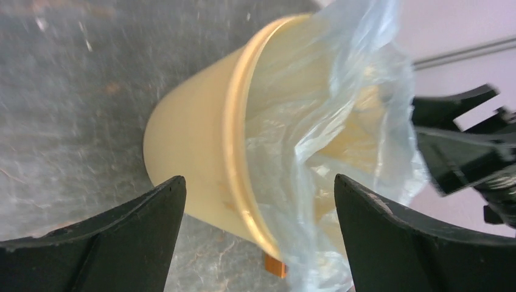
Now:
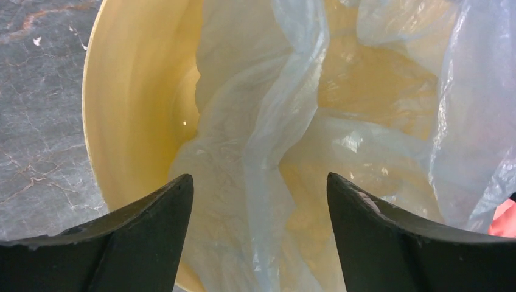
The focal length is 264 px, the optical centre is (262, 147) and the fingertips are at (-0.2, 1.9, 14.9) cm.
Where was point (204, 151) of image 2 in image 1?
[255, 146]
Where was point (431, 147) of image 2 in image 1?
[373, 176]
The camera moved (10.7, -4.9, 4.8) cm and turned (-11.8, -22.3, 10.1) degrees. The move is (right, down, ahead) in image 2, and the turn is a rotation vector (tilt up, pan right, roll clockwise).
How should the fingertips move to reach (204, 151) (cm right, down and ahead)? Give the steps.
In image 1: (255, 146)
Lens distortion: small
Corrected for the turn = (255, 146) rotated by (11.8, 22.3, -10.1) degrees = (358, 80)
Shift in x = 358 - 204 = 154 px
Pixels from centre = 358 - 262 = 96 px
Depth = (focal length * move right - pixels from centre * move ahead) / shift = (264 * 10.7 - 96 * 4.8) / 154 = (2824.8 - 460.8) / 154 = 2364 / 154 = 15.4 cm
Right of the camera = (x - centre x) * depth / focal length = (204 - 262) * 15.4 / 264 = -3.4 cm
Down from the camera = (y - centre y) * depth / focal length = (151 - 147) * 15.4 / 264 = 0.2 cm
From the fingertips = (right, down, depth) - fingertips = (-3.4, 0.2, 15.4) - (-0.2, 1.9, 14.9) = (-3.2, -1.7, 0.5) cm
Would the fingertips close on that exact spot? maybe
